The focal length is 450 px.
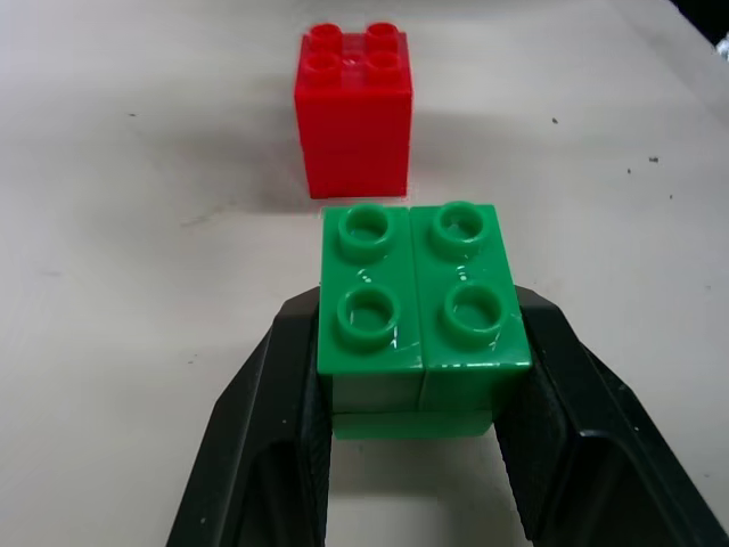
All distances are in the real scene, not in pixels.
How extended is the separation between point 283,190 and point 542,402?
0.105 m

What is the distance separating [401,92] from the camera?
113mm

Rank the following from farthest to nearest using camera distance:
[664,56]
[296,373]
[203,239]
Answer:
[664,56]
[203,239]
[296,373]

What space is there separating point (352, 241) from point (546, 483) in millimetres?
47

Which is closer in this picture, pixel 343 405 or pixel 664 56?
pixel 343 405

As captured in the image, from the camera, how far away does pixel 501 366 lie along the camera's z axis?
0.066 meters

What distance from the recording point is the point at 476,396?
7.3 cm

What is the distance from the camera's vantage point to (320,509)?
0.226 ft

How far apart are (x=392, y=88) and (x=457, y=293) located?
0.219 ft

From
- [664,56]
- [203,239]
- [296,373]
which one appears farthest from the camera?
[664,56]

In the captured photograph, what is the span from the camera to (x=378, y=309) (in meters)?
0.072

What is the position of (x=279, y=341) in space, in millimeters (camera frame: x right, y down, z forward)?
(-14, 11, 73)

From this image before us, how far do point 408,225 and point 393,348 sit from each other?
2.5 cm

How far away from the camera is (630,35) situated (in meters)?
0.202

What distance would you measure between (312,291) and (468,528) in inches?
2.05

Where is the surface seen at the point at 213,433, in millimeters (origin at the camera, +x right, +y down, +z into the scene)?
(-21, 22, 61)

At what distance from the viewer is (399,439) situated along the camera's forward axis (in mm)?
82

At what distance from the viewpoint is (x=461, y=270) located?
0.249 feet

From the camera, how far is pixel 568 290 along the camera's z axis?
113mm

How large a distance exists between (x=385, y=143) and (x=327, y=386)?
79 mm

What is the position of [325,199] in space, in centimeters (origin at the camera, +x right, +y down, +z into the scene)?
(-1.2, -2.3, 14.0)

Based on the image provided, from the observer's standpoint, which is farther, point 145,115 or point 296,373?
point 145,115

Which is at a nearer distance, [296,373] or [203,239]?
[296,373]
